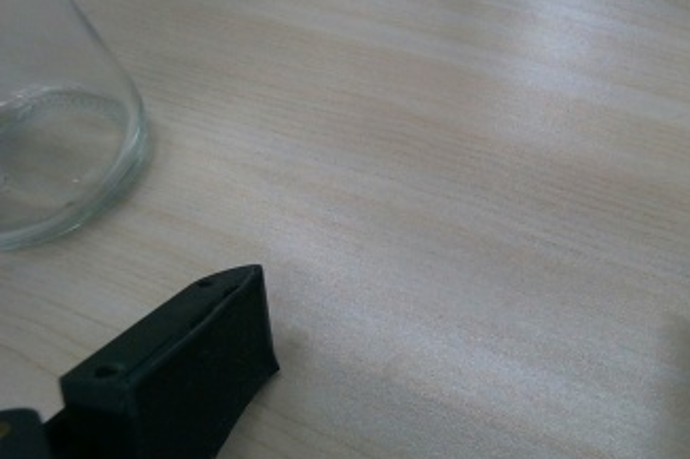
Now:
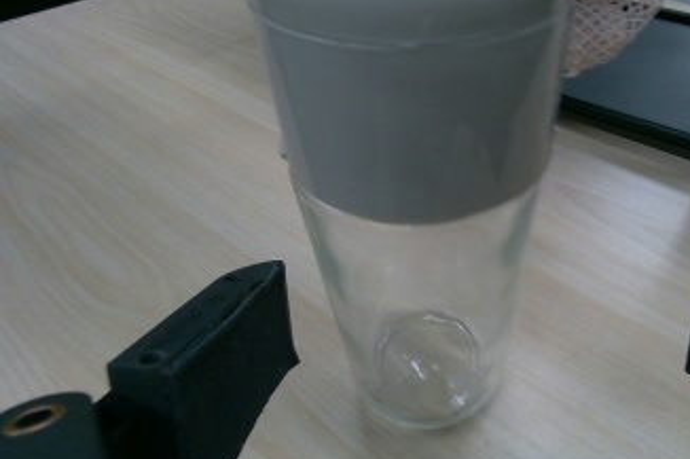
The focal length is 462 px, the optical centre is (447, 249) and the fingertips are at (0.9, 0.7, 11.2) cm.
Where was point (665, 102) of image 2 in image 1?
out of view
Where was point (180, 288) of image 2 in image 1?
out of view
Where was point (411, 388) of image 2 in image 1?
[6, 202]
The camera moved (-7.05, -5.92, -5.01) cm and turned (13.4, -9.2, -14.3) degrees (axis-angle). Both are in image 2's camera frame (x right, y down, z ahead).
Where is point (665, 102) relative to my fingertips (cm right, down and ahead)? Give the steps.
Match in image 1: out of view, so can't triangulate
Depth ~ 31.5 cm
Right of the camera ~ 15.0 cm
Down from the camera ~ -10.1 cm
Offset = (right, down, depth) - fingertips = (15.0, -10.1, 31.5) - (0.9, 0.7, 11.2) = (14.1, -10.8, 20.3) cm
Would the fingertips close on that exact spot? no
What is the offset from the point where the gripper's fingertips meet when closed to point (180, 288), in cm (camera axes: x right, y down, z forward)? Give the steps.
Match in image 1: out of view, so can't triangulate
Depth ~ 22.5 cm
Right of the camera = (x - centre x) * depth / focal length = (180 - 447) * 22.5 / 462 = -13.0 cm
Down from the camera = (y - centre y) * depth / focal length = (288 - 249) * 22.5 / 462 = 1.9 cm
Offset = (right, down, depth) - fingertips = (-13.0, 1.9, 22.5) - (0.9, 0.7, 11.2) = (-13.9, 1.2, 11.3) cm
Would the fingertips close on that exact spot? no
